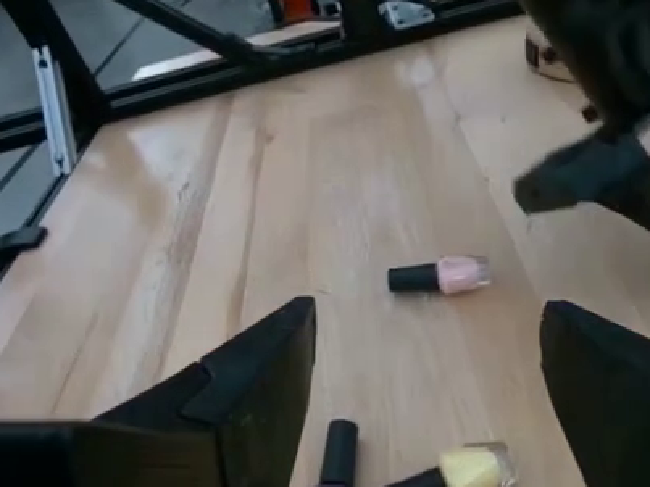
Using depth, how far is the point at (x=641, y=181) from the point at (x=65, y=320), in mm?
Straight line: 393mm.

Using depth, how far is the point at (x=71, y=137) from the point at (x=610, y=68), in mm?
Straight line: 583mm.

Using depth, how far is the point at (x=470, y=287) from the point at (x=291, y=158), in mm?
Straight line: 241mm.

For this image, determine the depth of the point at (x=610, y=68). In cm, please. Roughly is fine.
It's about 24cm away.

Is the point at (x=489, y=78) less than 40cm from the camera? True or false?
False

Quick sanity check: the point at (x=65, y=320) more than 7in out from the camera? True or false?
True

